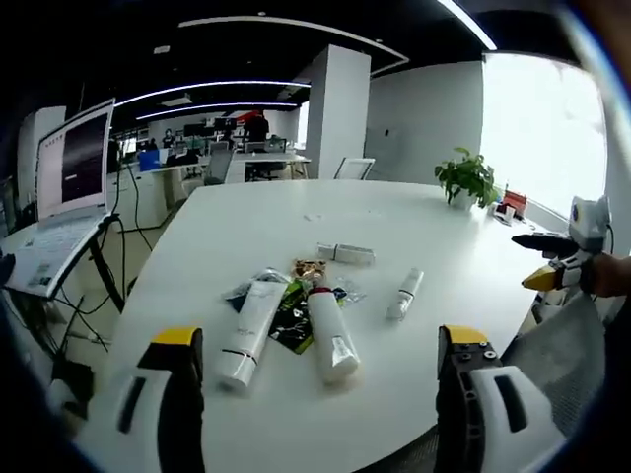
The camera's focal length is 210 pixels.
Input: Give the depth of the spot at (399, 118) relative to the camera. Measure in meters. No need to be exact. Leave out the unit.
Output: 2.88
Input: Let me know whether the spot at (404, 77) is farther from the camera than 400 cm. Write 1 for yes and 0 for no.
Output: 0
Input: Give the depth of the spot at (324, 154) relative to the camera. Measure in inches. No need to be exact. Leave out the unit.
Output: 112
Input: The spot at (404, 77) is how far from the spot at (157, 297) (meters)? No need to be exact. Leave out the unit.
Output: 3.96
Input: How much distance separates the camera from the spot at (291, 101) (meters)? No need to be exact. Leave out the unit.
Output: 5.48
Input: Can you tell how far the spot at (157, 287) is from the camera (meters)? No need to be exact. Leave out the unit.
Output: 0.29
